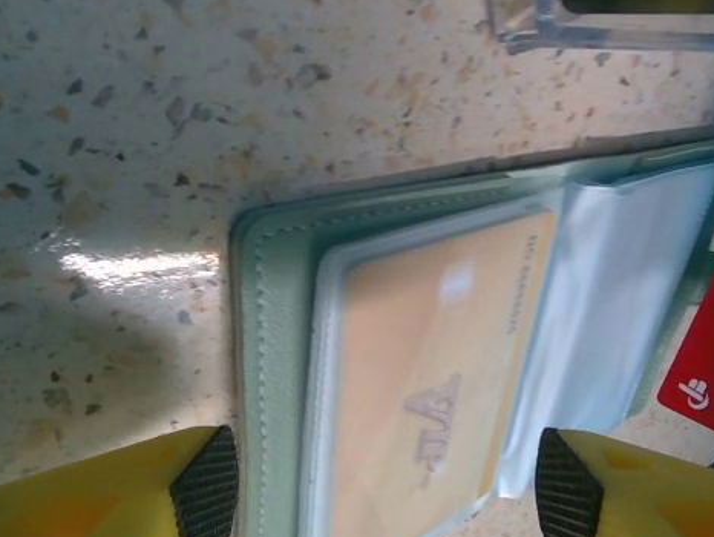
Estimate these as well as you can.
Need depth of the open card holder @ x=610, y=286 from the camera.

about 15.9 centimeters

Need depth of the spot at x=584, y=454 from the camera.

about 7.8 centimeters

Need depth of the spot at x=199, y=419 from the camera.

about 10.7 centimeters

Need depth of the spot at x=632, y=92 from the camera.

about 13.5 centimeters

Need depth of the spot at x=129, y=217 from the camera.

about 8.2 centimeters

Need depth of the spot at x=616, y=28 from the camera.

about 9.2 centimeters

